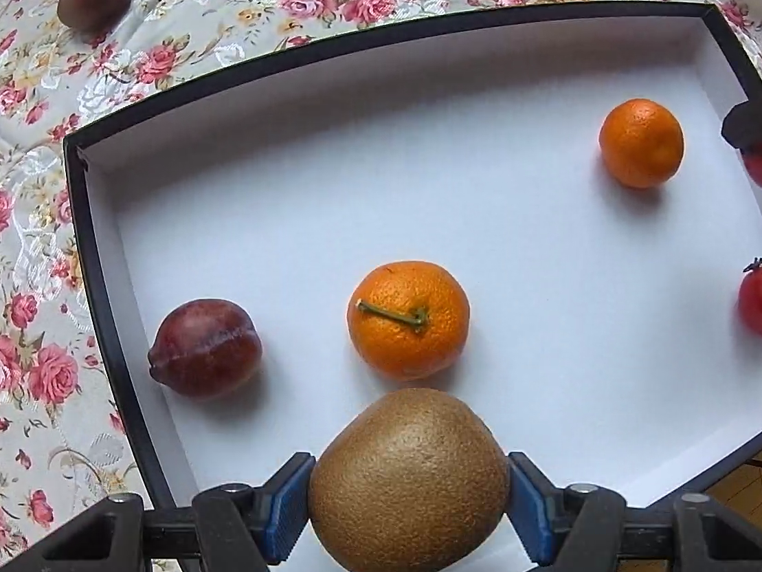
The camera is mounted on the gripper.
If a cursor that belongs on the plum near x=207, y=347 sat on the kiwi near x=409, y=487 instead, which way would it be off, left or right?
right

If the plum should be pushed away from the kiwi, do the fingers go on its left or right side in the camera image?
right

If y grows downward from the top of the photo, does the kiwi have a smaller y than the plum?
no

